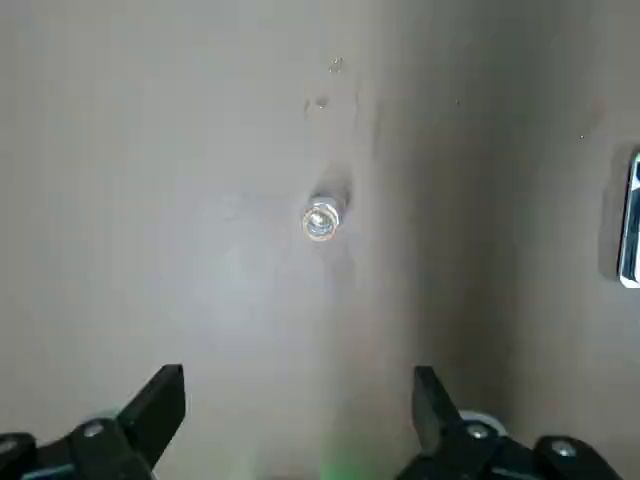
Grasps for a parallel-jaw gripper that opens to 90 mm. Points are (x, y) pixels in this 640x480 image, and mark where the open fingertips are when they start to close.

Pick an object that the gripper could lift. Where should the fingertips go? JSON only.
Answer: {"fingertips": [[292, 218], [350, 224]]}

